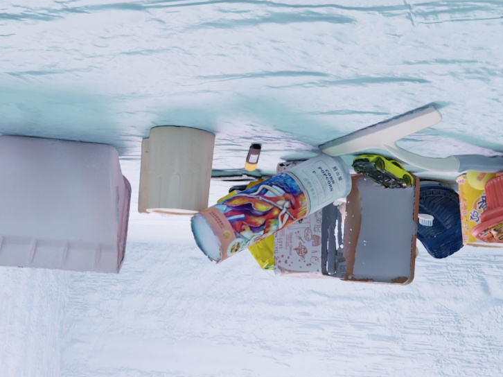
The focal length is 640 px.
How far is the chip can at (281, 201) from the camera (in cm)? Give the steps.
Edges: (197, 243), (347, 167)
Real span across the line of sight: about 22.0 cm
Apparent span = sqrt((347 - 197)^2 + (243 - 167)^2) = 168 px
Distance = focal length * real span / apparent span = 640 * 22.0 / 168 = 83.8 cm
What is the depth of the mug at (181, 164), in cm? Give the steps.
Edges: (174, 125), (174, 214)
Real span across the line of sight: about 11.5 cm
Apparent span = 214 - 125 = 89 px
Distance = focal length * real span / apparent span = 640 * 11.5 / 89 = 82.7 cm
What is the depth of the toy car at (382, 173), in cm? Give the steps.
Edges: (357, 156), (412, 185)
Real span across the line of sight: about 9.0 cm
Apparent span = sqrt((412 - 357)^2 + (185 - 156)^2) = 62 px
Distance = focal length * real span / apparent span = 640 * 9.0 / 62 = 92.9 cm
